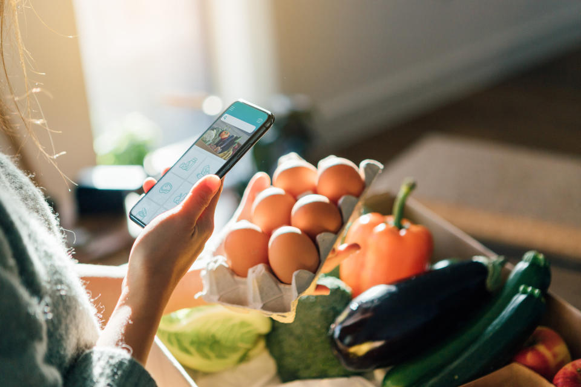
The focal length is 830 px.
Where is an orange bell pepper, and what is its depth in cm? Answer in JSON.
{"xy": [385, 247], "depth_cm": 84.6}
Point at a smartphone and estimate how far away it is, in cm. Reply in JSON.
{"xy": [205, 158], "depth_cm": 74.6}
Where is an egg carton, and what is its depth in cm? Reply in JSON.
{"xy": [264, 277], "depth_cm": 72.2}
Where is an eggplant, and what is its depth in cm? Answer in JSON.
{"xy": [411, 313], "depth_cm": 77.9}
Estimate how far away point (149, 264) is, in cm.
64.4
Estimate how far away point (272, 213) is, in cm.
76.2
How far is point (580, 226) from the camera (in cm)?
99.8
